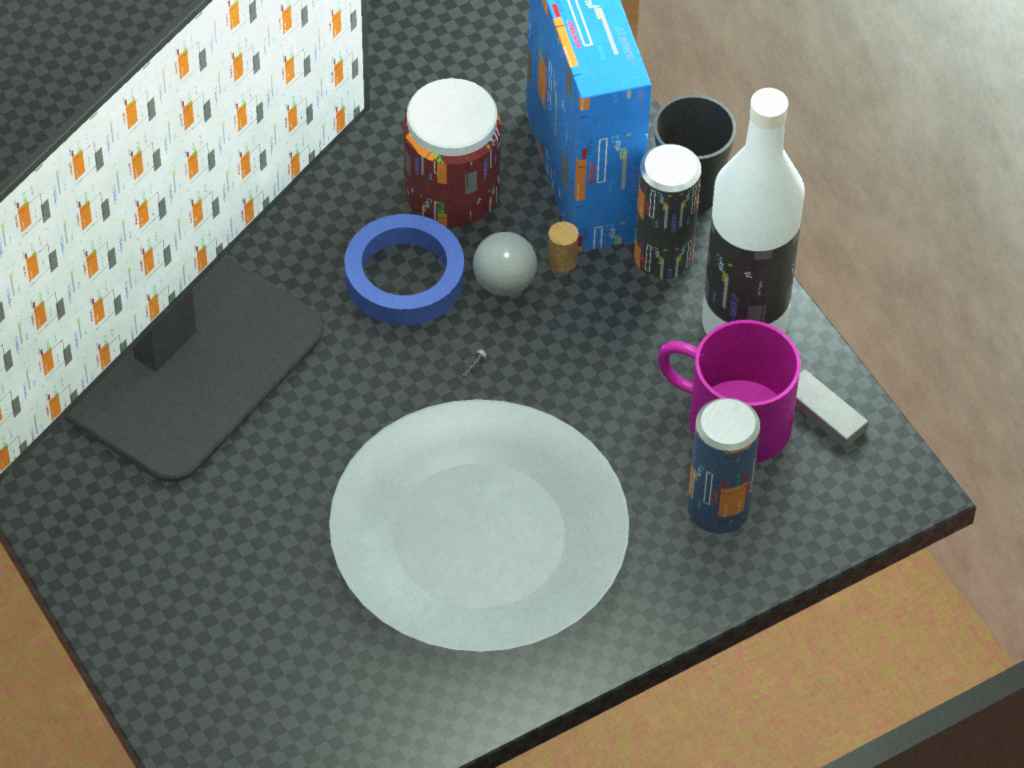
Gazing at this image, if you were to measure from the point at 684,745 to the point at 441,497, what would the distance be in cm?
86.2

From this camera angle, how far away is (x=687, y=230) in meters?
3.12

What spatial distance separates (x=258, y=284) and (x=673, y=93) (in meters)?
1.01

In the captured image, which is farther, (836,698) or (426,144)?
(836,698)

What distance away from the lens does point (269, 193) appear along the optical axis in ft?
10.11

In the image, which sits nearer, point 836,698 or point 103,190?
point 103,190

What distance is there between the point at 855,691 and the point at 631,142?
977 millimetres

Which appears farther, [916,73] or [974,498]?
[974,498]

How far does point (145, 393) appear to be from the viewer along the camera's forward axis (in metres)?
3.08

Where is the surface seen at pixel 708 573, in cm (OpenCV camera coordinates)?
(16.6, 16.0, 299.8)

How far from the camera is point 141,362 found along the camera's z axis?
310.3cm

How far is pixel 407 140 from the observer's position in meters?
3.14

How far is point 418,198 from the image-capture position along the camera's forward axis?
318.5 cm

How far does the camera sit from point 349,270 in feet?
10.32

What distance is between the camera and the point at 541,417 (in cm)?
306.1

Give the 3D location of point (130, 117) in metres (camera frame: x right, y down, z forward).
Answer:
(-0.300, -0.210, 2.796)

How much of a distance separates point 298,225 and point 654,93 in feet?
3.22
